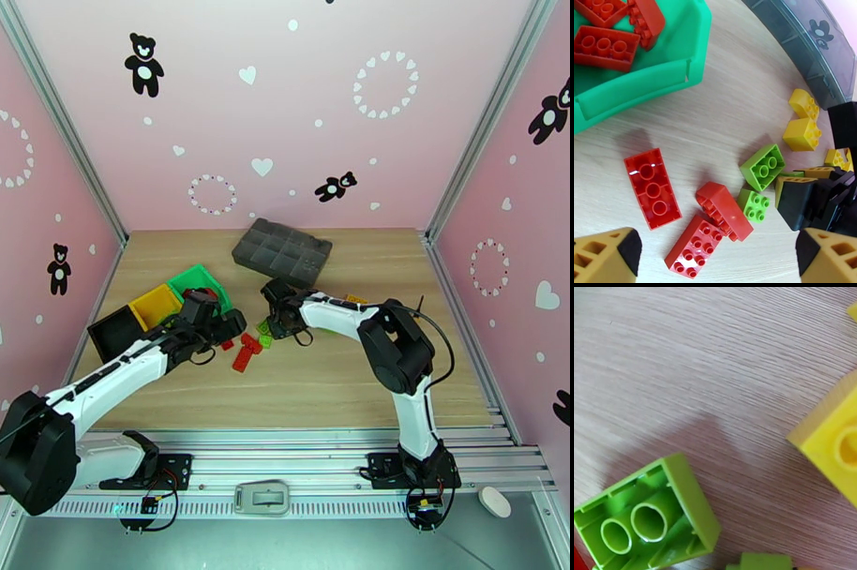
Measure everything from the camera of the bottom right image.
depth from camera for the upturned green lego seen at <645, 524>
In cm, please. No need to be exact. approx. 8cm
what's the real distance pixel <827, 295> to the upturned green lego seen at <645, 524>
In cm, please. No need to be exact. approx. 11cm
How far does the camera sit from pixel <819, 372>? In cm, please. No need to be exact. approx. 9cm
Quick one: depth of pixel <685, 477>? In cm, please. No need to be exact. approx. 9cm
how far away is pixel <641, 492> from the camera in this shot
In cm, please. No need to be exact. approx. 10cm
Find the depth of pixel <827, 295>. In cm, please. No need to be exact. approx. 8cm
